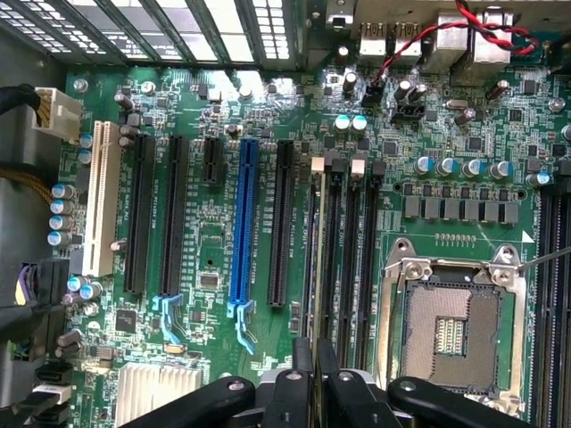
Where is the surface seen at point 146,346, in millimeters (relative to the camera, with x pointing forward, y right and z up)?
(202, -80, -74)

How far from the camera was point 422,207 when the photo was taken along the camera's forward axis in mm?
191

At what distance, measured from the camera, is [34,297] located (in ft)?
0.544

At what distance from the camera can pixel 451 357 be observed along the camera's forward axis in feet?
0.618

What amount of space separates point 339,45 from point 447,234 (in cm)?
12.2

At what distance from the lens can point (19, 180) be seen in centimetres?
18.4

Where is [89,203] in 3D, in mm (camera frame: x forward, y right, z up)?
(191, -107, 8)

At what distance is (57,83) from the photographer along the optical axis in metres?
0.208

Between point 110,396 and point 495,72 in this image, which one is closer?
point 495,72

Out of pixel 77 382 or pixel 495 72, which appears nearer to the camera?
pixel 495 72

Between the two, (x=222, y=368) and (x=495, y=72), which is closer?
(x=495, y=72)

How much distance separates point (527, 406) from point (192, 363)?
18.4cm

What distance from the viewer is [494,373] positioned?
187 mm

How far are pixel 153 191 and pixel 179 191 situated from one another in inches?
0.67

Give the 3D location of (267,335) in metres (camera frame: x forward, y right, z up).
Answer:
(0.197, -0.010, -0.066)

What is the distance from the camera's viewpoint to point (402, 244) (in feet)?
0.636

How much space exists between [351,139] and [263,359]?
134 mm

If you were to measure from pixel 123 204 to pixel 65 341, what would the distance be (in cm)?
8.3

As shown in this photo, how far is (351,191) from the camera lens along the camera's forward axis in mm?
193

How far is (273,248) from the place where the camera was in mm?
191

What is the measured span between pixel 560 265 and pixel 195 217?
202mm
